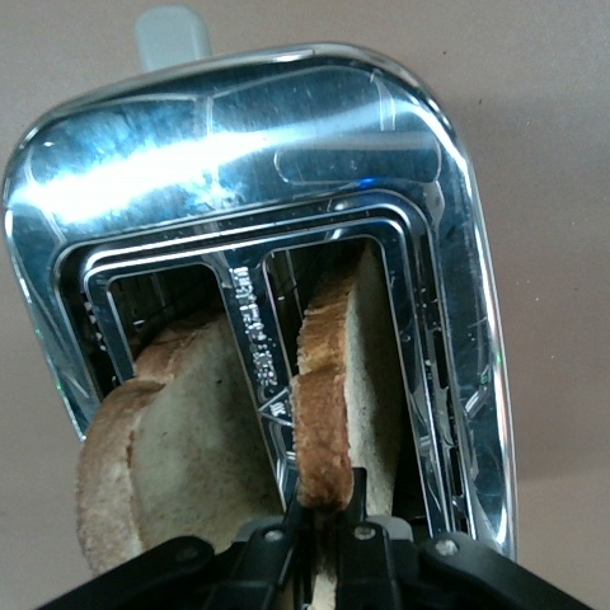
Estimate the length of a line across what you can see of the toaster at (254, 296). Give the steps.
Actual span ≈ 14.3 cm
Edge pixels: (220, 58), (283, 497)
Span in pixels = √((283 - 220)² + (497 - 58)²) = 443 px
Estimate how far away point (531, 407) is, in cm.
36.4
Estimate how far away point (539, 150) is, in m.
0.30
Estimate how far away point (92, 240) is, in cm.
14.8
